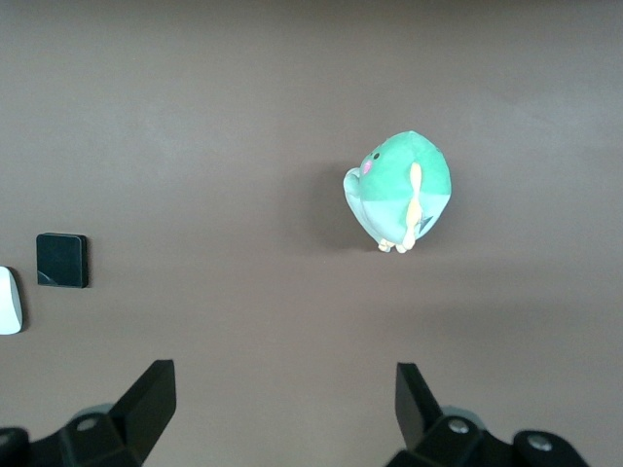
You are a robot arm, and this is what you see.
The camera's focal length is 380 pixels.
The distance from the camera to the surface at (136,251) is 60.0 centimetres.
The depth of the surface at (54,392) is 63.4 centimetres.
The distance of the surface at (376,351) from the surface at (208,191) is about 37.2 centimetres.
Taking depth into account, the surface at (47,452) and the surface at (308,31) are 58.1 centimetres apart.
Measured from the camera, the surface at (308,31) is 55.3 centimetres away.
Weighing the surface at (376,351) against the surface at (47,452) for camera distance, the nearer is the surface at (47,452).
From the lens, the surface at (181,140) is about 57.7 centimetres away.
